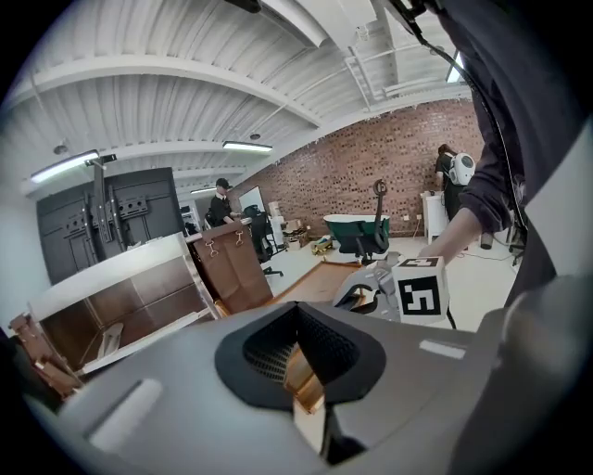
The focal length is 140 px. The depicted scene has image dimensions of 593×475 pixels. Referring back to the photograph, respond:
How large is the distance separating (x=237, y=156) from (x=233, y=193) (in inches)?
86.08

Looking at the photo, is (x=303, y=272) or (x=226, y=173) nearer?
(x=303, y=272)

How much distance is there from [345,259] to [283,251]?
5.389ft

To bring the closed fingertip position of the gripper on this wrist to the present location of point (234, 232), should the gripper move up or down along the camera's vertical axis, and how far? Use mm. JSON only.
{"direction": "up", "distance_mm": 64}

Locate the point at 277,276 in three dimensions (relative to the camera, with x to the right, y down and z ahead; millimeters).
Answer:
(-327, 693, 2287)

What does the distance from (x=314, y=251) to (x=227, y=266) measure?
91.27 inches

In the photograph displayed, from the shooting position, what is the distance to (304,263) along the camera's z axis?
2557mm

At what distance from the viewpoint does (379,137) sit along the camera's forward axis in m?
2.139

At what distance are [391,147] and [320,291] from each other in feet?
9.593

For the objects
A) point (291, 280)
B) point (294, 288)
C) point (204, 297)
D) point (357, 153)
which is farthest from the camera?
point (357, 153)

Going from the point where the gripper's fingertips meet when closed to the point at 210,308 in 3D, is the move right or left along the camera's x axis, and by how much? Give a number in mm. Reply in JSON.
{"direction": "left", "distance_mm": 337}

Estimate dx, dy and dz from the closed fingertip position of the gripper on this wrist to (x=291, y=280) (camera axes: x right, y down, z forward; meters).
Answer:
(-0.092, 0.640, 1.945)

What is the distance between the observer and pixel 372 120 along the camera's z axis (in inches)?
81.54

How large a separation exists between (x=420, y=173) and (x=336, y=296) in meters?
3.020

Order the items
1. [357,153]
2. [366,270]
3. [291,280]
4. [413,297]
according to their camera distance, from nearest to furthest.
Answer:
[413,297] → [366,270] → [291,280] → [357,153]

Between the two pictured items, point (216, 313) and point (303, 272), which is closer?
point (216, 313)

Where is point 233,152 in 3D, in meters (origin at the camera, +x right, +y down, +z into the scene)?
(-1.747, -2.253, 3.314)

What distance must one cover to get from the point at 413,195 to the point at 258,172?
4.265 meters

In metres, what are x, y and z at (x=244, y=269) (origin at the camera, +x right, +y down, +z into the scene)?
(-0.239, 0.157, 0.602)

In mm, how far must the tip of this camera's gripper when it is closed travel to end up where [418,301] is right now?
149

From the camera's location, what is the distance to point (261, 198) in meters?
3.062

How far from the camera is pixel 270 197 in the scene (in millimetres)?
4352

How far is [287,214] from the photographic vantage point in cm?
413.0

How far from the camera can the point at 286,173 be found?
3669mm

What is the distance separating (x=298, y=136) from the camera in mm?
3092

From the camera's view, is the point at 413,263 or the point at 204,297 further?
the point at 204,297

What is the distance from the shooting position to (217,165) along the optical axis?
381.5 centimetres
